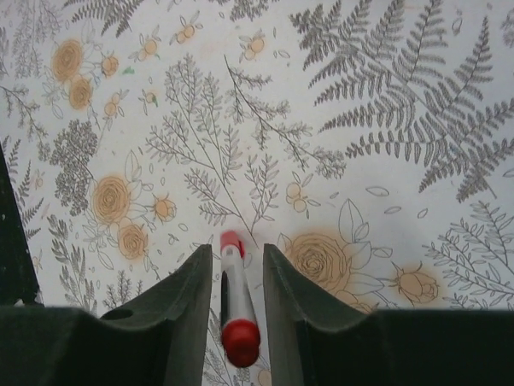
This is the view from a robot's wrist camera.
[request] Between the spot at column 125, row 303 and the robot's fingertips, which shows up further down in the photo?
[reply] The spot at column 125, row 303 is further down in the photo.
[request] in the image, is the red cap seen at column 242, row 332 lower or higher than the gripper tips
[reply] The red cap seen at column 242, row 332 is lower in the image.
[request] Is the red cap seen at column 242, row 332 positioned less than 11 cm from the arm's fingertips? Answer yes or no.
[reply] yes
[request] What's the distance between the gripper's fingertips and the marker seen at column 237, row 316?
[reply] 7 cm, roughly.
